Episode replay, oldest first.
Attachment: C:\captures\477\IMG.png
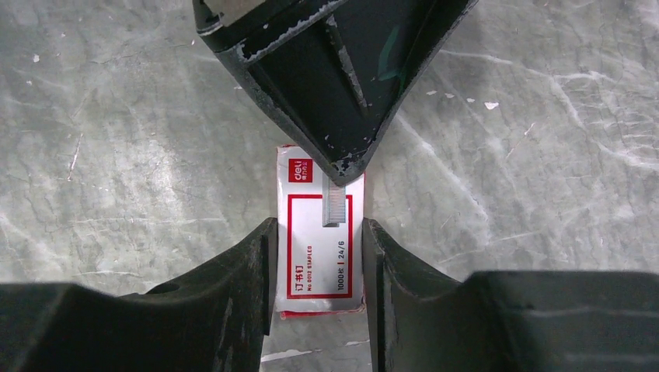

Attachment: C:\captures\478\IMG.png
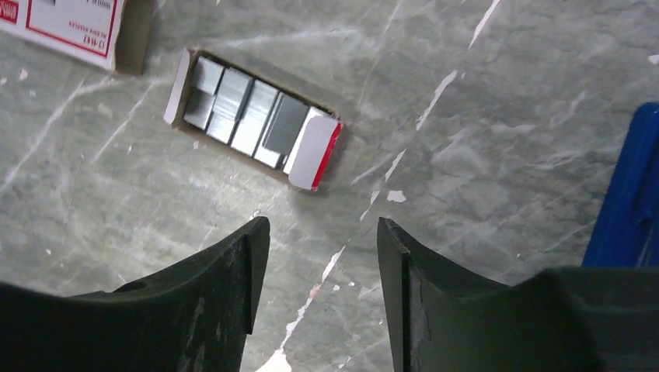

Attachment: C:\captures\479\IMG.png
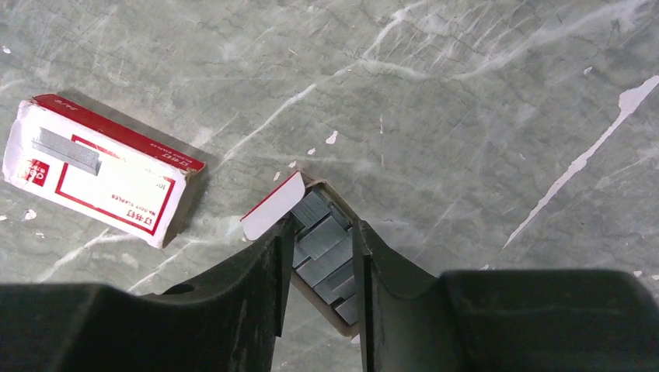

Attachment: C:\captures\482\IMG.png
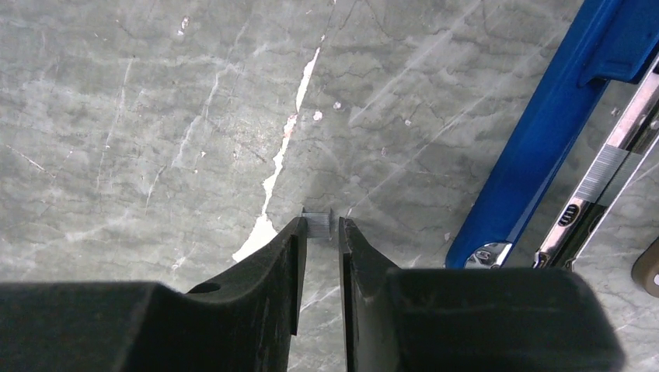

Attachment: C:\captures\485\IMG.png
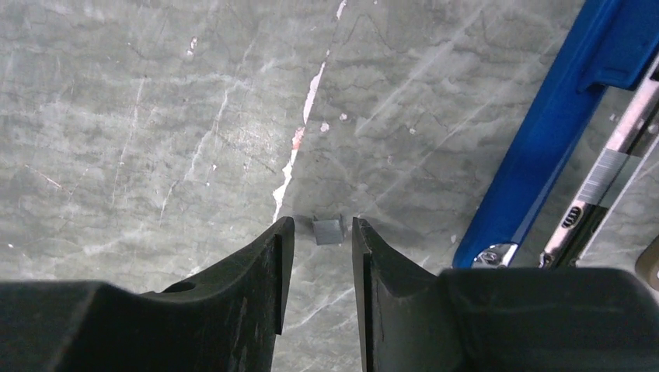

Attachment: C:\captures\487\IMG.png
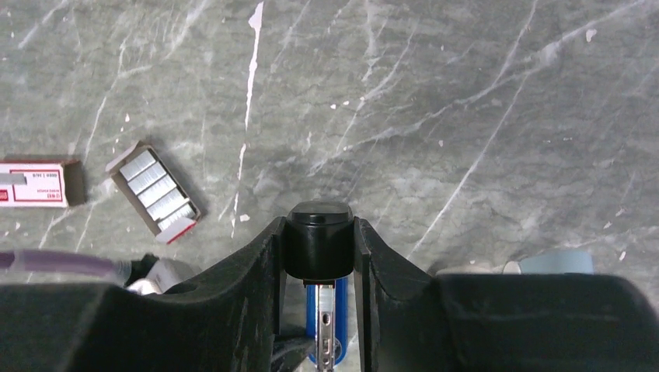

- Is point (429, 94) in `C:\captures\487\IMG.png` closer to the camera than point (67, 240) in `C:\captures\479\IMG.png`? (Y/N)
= N
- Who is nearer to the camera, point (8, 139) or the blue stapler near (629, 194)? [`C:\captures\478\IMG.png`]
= blue stapler near (629, 194)
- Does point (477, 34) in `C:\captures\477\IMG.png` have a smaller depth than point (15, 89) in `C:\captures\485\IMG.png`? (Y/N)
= N
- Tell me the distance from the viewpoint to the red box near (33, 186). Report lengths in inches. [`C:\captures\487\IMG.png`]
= 10.9
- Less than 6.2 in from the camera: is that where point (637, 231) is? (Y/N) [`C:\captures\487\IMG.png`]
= N
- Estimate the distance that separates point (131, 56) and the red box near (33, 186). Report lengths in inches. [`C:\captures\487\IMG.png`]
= 5.3
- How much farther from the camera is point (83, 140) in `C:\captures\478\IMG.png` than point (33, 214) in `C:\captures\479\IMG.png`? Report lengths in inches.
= 1.0
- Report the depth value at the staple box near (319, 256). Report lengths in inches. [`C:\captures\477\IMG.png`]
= 5.5
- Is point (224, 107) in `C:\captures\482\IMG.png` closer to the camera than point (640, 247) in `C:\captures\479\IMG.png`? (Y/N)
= Y
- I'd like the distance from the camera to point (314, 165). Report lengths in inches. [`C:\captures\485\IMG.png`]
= 5.8
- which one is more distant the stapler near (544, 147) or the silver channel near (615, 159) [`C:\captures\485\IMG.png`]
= stapler
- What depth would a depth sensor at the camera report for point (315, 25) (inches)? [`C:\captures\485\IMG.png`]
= 4.8
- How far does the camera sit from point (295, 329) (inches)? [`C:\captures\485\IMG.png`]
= 7.5
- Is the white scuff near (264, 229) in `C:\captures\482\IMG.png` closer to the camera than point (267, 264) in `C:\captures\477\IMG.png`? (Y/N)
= N
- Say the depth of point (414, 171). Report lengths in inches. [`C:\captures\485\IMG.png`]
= 5.8
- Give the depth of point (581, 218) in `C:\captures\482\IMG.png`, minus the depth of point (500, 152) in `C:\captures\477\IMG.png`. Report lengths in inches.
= -1.9
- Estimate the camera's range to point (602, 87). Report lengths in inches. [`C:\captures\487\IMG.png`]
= 10.6
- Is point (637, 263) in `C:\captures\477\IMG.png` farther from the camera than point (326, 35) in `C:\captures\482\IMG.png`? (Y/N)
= Y
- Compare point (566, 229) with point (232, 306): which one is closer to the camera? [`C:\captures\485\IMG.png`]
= point (232, 306)
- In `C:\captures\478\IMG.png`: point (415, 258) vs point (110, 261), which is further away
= point (110, 261)
